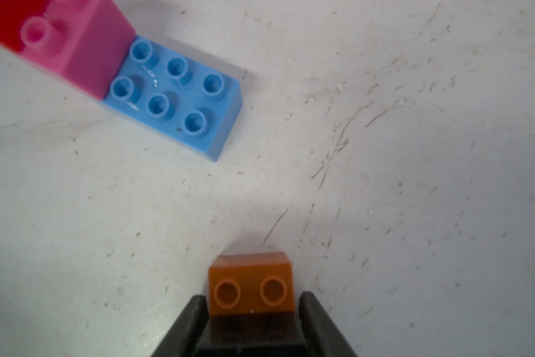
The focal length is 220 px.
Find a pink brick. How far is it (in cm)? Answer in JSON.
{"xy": [77, 42], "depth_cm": 7.1}
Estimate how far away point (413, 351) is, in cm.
9.5
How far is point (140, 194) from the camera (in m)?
0.105
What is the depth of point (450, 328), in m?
0.096
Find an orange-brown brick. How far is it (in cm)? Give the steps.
Position in the image: (249, 281)
Edge pixels: (208, 286), (292, 281)
Apparent span = √((292 - 208)² + (286 - 281)²) = 84 px
Physical span ≈ 3.2 cm
Distance from the camera = focal length · physical span / apparent span = 220 · 3.2 / 84 = 8.4 cm
